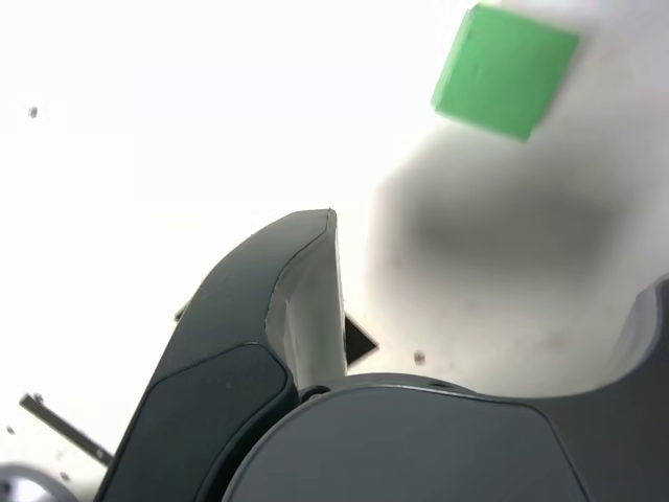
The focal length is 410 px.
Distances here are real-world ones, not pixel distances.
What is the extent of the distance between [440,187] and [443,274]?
5.2 centimetres

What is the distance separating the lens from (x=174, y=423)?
0.209 ft

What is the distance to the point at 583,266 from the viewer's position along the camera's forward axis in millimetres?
223

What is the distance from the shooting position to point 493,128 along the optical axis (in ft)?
0.550

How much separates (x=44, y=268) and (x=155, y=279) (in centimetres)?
8.5

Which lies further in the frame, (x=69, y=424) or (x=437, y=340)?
(x=69, y=424)

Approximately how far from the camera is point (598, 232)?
0.704 feet

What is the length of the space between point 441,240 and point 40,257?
27.1 centimetres

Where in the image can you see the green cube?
[504, 72]

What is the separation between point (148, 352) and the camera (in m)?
0.302

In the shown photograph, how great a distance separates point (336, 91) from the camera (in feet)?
0.679

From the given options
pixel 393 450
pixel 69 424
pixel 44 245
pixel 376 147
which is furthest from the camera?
pixel 69 424

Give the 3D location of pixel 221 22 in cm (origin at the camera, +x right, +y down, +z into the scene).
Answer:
(-5.5, -11.4, 20.1)

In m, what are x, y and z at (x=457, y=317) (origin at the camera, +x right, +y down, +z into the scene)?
(0.077, 0.040, 0.249)

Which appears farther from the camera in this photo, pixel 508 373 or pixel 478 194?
pixel 508 373

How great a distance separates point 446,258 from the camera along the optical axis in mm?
234

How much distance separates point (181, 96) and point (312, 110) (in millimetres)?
72

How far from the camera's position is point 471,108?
0.166m
